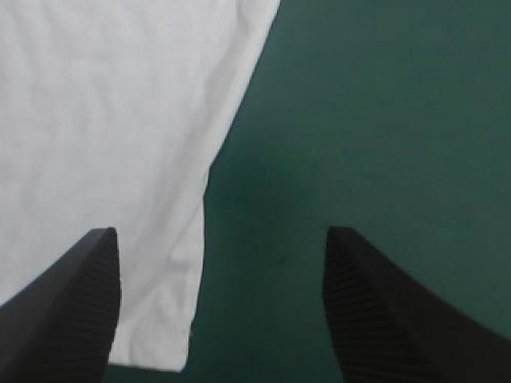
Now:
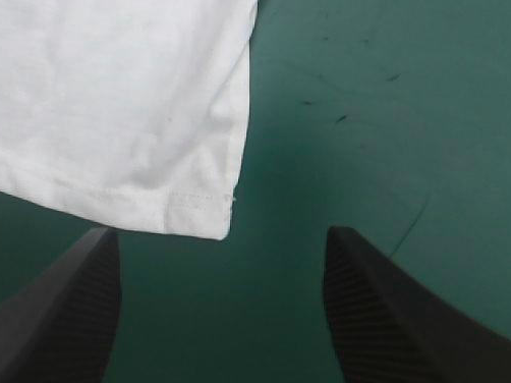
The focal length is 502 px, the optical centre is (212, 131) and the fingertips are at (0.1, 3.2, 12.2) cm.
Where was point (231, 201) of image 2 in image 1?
[188, 335]
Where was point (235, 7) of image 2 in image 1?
[190, 171]
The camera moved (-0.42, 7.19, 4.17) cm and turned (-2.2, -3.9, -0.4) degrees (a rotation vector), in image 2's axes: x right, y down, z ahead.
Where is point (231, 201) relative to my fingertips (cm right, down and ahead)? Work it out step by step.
Same point in image 1: (188, 335)
Lens distortion: small
With the camera's turn undone = (188, 335) rotated by (2.2, 3.9, 0.4) degrees = (221, 313)
Parallax in y = 313 − 201 = 112 px
Pixels from centre = 313 − 131 = 182 px
Depth = (focal length × move down − pixels from centre × move ahead) ÷ parallax = (502 × 7.19 − 182 × 4.17) ÷ 112 = (3609.38 − 758.94) ÷ 112 = 2850.44 ÷ 112 = 25.5 cm
Right of the camera = (x − centre x) × depth ÷ focal length = (231 − 212) × 25.5 ÷ 502 = 1.0 cm
Down from the camera = (y − centre y) × depth ÷ focal length = (201 − 131) × 25.5 ÷ 502 = 3.6 cm
Offset = (right, down, depth) − fingertips = (1.0, 3.6, 25.5) − (0.1, 3.2, 12.2) = (0.9, 0.4, 13.3) cm
Between the fingers? no
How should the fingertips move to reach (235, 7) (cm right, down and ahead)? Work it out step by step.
Same point in image 1: (190, 171)
Lens distortion: small
With the camera's turn undone = (190, 171) rotated by (2.2, 3.9, 0.4) degrees = (224, 152)
Parallax in y = 152 − 7 = 145 px
Pixels from centre = 152 − 131 = 21 px
Depth = (focal length × move down − pixels from centre × move ahead) ÷ parallax = (502 × 7.19 − 21 × 4.17) ÷ 145 = (3609.38 − 87.57) ÷ 145 = 3521.81 ÷ 145 = 24.3 cm
Right of the camera = (x − centre x) × depth ÷ focal length = (235 − 212) × 24.3 ÷ 502 = 1.1 cm
Down from the camera = (y − centre y) × depth ÷ focal length = (7 − 131) × 24.3 ÷ 502 = -6.0 cm
Offset = (right, down, depth) − fingertips = (1.1, -6.0, 24.3) − (0.1, 3.2, 12.2) = (1.0, -9.2, 12.1) cm
Between the fingers? no
